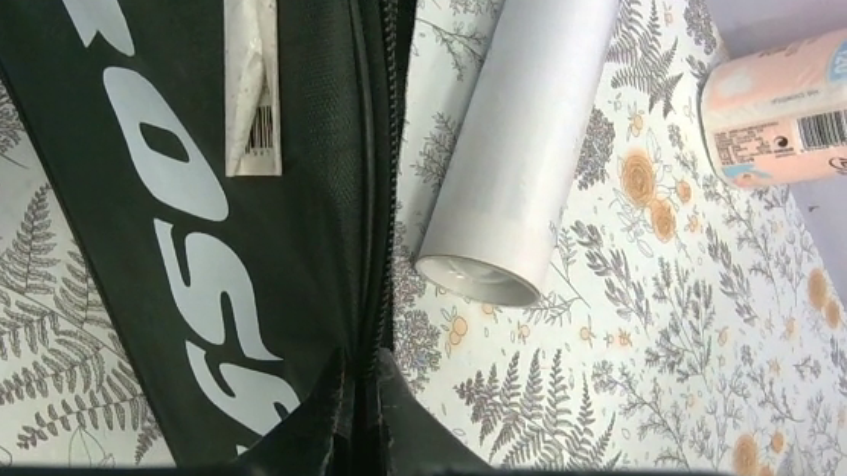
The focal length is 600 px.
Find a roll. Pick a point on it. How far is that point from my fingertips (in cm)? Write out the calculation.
Where the fingertips would meet: at (358, 366), depth: about 14.9 cm
Roll: at (489, 240), depth: about 28.2 cm
Forward = object depth - fingertip depth = 28.2 - 14.9 = 13.3 cm
Right of the fingertips: about 6.0 cm
Down from the fingertips: about -4.2 cm
Distance = sqrt(forward^2 + right^2 + down^2) = sqrt(13.3^2 + 6.0^2 + (-4.2)^2) = 15.2 cm
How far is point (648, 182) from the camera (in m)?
0.443
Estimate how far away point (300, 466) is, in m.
0.079
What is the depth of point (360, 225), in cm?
11.8
